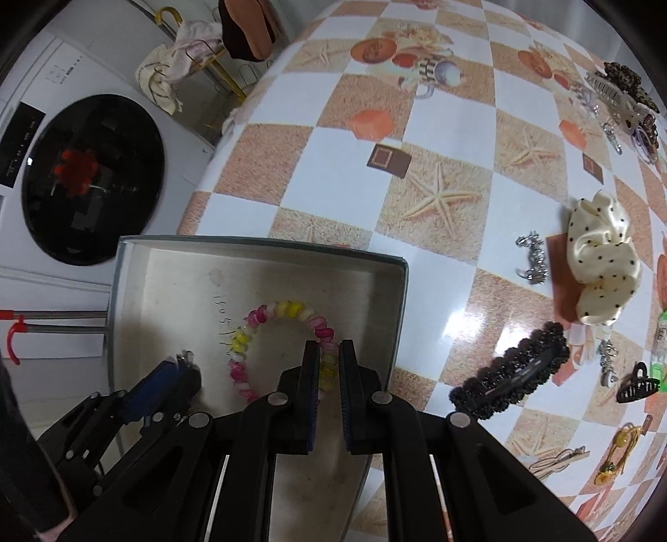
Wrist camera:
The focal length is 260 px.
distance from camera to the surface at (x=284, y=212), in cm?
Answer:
15.8 cm
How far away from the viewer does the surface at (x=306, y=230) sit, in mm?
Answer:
153 mm
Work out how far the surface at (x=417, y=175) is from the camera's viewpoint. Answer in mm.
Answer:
140 mm
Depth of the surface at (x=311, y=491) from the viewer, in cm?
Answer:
13.0 cm
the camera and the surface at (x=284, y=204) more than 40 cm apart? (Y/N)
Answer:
N
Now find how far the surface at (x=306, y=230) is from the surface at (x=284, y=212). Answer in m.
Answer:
0.020 m
